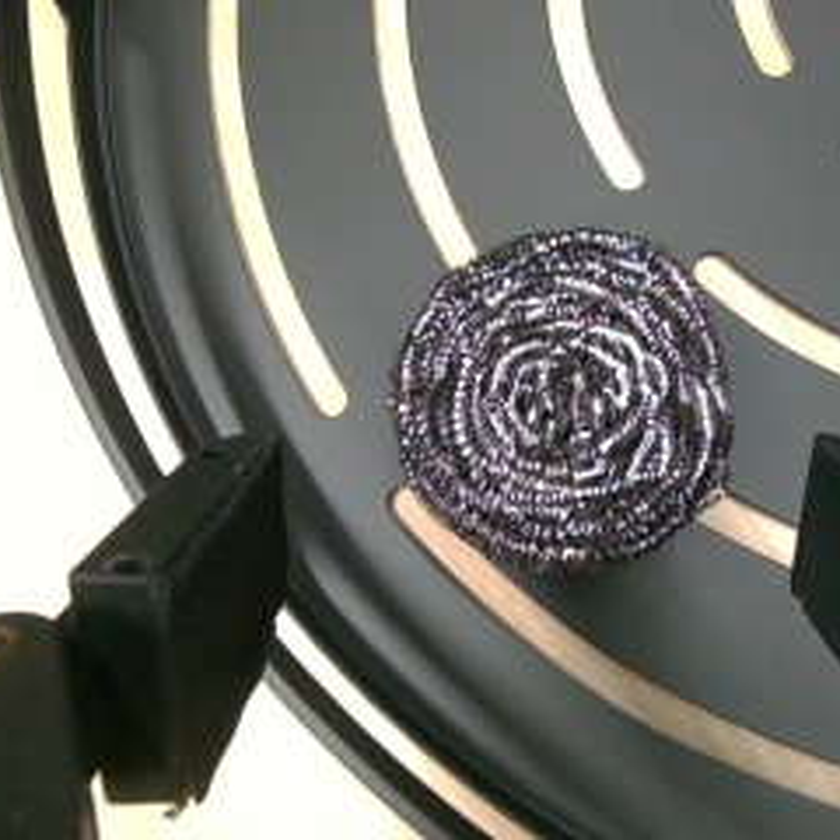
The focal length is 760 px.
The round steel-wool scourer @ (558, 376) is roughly 5.4 cm across.
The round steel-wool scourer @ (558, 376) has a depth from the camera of 12.2 cm.
